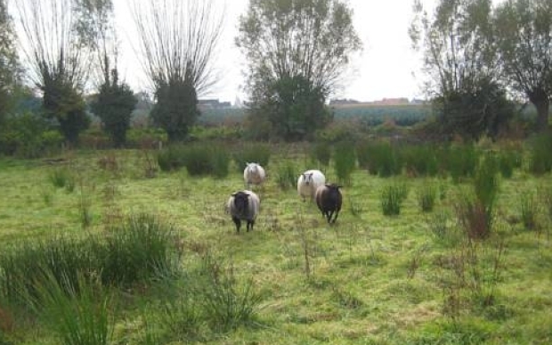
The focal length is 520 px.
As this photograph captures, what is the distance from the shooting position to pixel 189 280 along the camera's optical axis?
13.7 feet

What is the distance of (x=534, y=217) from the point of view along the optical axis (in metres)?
6.44

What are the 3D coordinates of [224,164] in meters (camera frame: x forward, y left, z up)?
(12.76, 1.26, 0.20)

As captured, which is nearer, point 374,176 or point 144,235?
point 144,235

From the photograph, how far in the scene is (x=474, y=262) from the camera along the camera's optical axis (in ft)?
16.1

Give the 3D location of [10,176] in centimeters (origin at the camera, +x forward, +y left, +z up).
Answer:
(1467, 751, -13)

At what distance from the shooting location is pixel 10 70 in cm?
2081

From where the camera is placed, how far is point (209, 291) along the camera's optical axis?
4111 millimetres

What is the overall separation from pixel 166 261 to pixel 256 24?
2303 centimetres

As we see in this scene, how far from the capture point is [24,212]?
348 inches

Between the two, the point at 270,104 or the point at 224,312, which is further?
the point at 270,104

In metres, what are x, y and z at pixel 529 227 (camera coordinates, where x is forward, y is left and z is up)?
(6.38, -3.09, -0.67)

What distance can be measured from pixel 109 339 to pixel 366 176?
9.25 m

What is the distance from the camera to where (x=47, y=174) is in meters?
14.3

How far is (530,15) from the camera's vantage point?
22.7 meters

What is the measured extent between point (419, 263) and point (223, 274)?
1946 mm

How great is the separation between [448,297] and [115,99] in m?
23.3

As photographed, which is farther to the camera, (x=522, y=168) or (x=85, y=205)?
(x=522, y=168)

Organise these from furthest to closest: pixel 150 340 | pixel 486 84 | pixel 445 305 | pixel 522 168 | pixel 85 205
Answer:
1. pixel 486 84
2. pixel 522 168
3. pixel 85 205
4. pixel 445 305
5. pixel 150 340

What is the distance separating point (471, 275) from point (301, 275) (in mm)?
1526

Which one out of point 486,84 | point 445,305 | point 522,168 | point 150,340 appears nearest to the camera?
point 150,340

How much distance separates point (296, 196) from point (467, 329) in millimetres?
6276

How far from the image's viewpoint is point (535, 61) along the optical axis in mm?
22762
